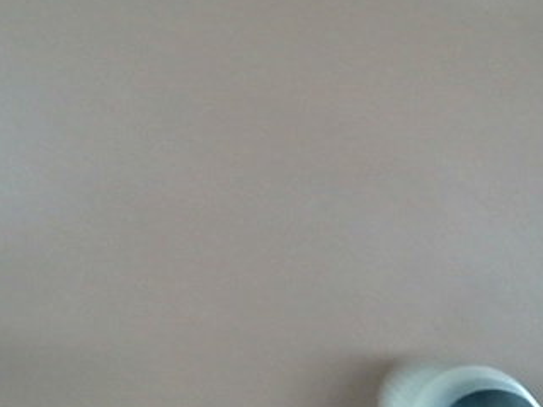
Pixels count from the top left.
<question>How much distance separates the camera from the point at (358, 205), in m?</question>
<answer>Approximately 0.470 m.</answer>
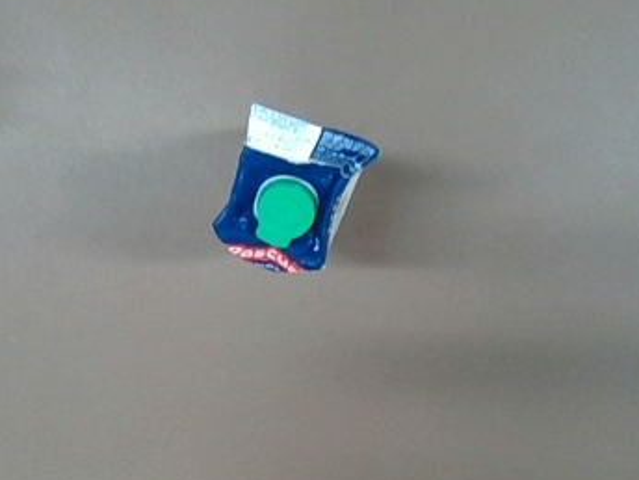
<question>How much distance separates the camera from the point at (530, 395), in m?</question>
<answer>Approximately 0.573 m.</answer>
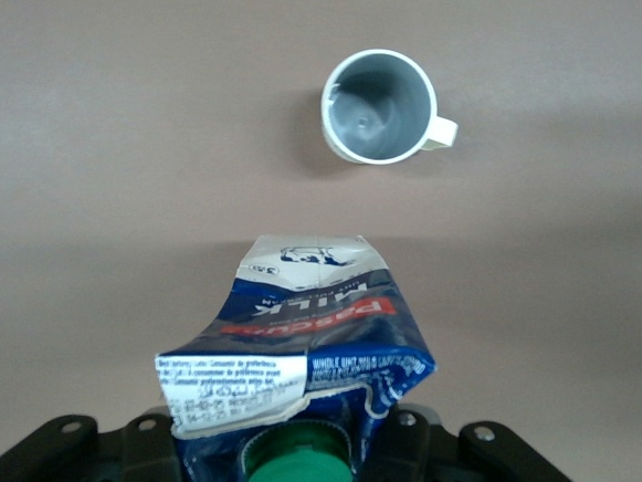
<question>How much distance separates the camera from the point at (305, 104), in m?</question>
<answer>Approximately 0.395 m.</answer>
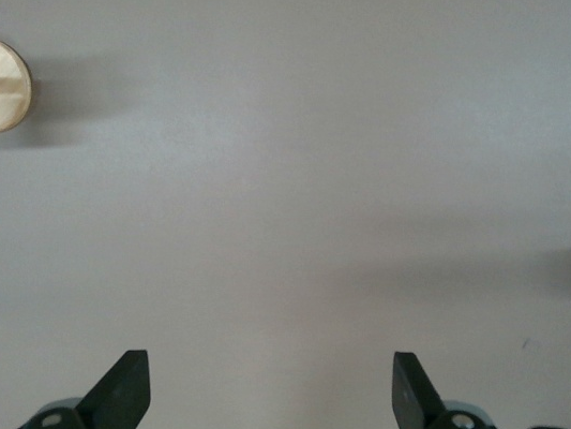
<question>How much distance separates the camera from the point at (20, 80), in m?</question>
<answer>Approximately 0.581 m.</answer>
